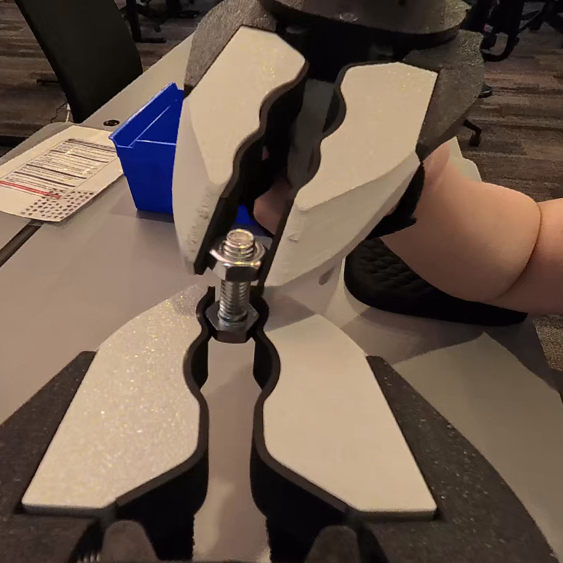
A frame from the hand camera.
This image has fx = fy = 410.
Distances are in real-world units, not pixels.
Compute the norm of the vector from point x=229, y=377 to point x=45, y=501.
0.30 m
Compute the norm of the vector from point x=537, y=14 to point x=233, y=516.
5.14 m
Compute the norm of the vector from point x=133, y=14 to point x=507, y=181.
3.69 m
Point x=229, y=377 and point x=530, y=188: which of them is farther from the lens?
point x=530, y=188
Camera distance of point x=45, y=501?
0.06 m
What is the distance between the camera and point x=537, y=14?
4.16 m
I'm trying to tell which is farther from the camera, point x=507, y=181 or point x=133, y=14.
point x=133, y=14
